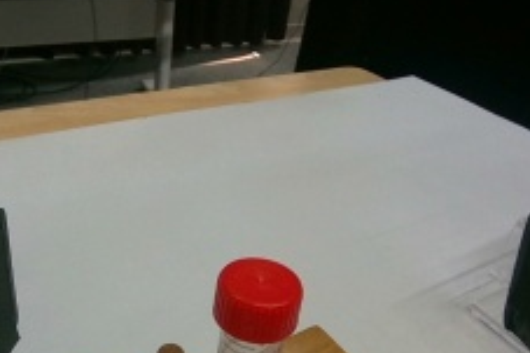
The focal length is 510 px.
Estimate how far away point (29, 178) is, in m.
0.381
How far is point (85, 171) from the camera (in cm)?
39.8
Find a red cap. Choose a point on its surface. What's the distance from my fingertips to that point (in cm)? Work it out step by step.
Where the fingertips would meet: pixel (256, 245), depth ≈ 11.4 cm
Red cap: pixel (257, 286), depth ≈ 12.1 cm
Ahead = object depth - fingertip depth = 12.1 - 11.4 = 0.7 cm
Right of the fingertips ≈ 0.1 cm
Down from the fingertips ≈ 1.0 cm
Total distance = √(ahead² + right² + down²) = √(0.7² + 0.1² + 1.0²) = 1.2 cm
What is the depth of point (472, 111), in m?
0.605
